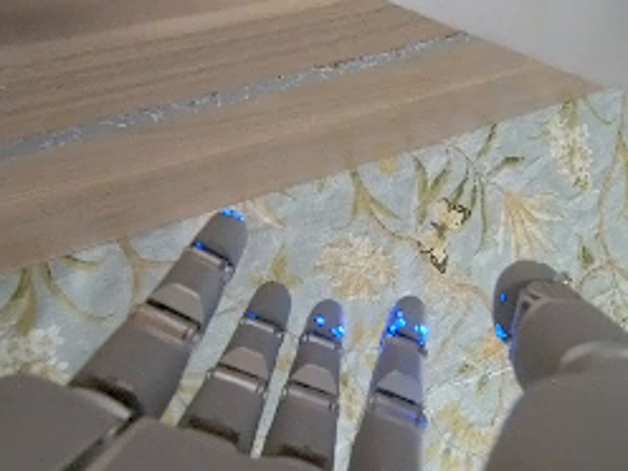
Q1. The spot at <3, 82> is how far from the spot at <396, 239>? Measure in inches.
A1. Estimated: 18.0 in.

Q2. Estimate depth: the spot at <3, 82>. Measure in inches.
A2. Approximately 9.6 in.

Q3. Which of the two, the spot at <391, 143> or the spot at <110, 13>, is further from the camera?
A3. My answer is the spot at <391, 143>.

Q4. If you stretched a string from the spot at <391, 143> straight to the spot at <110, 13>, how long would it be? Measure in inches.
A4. roughly 15.4 in

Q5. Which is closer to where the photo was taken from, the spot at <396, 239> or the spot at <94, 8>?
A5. It's the spot at <94, 8>.

